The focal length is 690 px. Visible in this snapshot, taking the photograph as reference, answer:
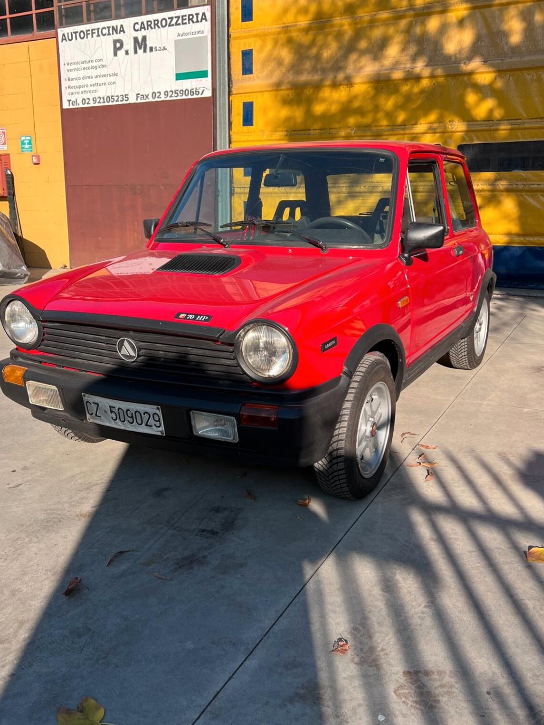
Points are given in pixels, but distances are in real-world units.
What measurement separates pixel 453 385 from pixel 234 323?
2.98m

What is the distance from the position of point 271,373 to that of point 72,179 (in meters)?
10.4

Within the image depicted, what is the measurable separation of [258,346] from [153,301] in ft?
2.08

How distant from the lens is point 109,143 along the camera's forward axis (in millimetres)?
11571

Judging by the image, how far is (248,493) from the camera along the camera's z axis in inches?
141

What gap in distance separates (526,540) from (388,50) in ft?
27.4

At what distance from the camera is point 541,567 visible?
293 centimetres

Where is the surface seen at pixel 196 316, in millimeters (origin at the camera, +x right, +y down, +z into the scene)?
(-330, -201, 3013)

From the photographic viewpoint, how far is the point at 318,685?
226cm

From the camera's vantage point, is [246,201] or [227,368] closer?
[227,368]

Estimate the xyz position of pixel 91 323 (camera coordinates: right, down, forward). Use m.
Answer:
(-0.85, -0.18, 3.25)

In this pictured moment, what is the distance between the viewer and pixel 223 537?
10.3 ft

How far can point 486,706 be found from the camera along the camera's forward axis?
85.6 inches

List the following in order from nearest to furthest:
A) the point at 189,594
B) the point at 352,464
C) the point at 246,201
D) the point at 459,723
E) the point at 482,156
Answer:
the point at 459,723
the point at 189,594
the point at 352,464
the point at 246,201
the point at 482,156

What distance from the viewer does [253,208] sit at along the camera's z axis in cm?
422

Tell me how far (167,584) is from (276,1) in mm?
9699

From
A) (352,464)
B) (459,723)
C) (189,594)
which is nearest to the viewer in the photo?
(459,723)

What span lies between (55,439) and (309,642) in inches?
97.7

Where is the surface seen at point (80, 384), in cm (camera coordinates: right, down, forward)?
(-91, 11, 326)

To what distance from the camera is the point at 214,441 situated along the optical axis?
9.84ft

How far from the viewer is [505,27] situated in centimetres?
900

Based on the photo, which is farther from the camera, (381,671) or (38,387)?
(38,387)

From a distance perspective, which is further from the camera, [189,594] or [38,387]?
[38,387]
